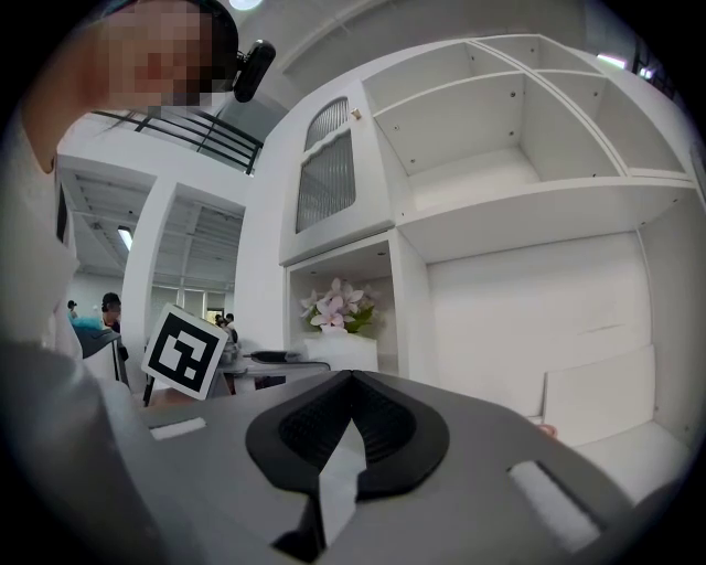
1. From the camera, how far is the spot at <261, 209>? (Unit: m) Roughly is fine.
I'd estimate 1.20 metres.
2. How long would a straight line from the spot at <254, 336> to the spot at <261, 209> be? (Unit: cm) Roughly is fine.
It comes to 99 centimetres.
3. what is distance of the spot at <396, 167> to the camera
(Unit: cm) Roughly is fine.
35 centimetres or so.
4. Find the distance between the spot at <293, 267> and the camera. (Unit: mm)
380 millimetres.
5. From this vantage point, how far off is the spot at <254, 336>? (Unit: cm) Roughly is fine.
Looks like 100 centimetres.
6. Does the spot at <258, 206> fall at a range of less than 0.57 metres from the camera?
no
